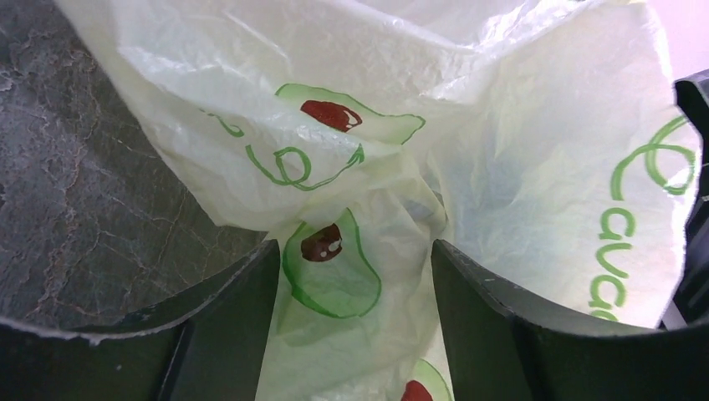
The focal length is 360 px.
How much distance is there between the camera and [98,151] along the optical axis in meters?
0.15

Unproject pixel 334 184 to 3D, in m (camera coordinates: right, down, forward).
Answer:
(-0.009, -0.006, 0.130)

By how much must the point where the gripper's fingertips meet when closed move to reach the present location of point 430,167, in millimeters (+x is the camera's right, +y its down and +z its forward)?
(31, -33, 1)

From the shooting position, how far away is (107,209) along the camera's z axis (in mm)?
145

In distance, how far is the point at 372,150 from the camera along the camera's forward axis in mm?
129

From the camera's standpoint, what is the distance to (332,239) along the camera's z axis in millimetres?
135

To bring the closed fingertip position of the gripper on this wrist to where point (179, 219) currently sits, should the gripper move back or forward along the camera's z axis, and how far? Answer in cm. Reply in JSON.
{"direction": "forward", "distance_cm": 3.3}

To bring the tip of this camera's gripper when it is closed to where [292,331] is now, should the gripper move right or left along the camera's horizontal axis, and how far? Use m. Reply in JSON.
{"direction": "left", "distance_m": 0.023}

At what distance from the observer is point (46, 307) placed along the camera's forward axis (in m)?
0.12

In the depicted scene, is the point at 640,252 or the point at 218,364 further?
the point at 640,252

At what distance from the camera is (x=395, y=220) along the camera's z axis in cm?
13.5

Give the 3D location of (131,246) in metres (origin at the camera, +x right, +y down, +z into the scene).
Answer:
(-0.097, 0.019, 0.153)

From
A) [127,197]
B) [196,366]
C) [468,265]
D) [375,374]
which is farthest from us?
[127,197]

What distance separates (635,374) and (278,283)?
118mm

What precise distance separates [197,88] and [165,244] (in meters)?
0.09

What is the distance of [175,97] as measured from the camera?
114 mm

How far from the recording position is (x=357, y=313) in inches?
5.22

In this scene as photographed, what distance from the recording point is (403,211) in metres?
0.14

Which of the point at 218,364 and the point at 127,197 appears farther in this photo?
the point at 127,197

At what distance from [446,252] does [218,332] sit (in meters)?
0.08

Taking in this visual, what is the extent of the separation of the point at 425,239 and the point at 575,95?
0.09 meters

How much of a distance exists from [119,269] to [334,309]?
89mm

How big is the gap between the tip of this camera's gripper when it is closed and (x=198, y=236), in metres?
0.10

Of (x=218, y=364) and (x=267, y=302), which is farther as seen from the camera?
(x=267, y=302)

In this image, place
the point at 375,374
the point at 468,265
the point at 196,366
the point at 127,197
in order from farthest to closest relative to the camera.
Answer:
the point at 127,197
the point at 375,374
the point at 468,265
the point at 196,366

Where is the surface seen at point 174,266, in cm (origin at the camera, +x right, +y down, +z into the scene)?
(-9.0, 3.1, 17.4)

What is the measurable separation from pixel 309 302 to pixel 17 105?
12.0 cm
